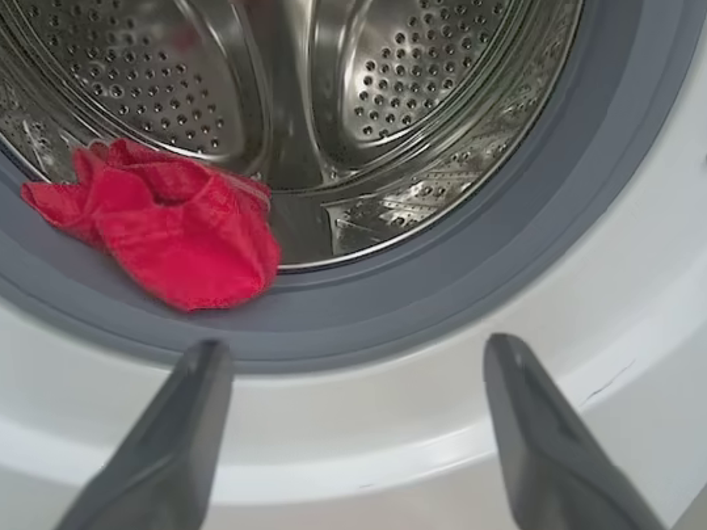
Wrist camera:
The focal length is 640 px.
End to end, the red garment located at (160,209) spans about 12.9 cm.
